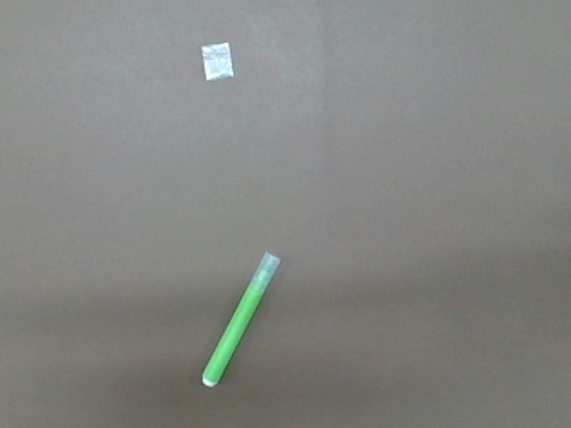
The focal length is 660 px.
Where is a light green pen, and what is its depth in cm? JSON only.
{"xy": [234, 333], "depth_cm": 58.8}
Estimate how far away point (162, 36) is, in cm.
57.6
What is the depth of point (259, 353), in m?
0.599
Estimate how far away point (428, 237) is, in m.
0.584
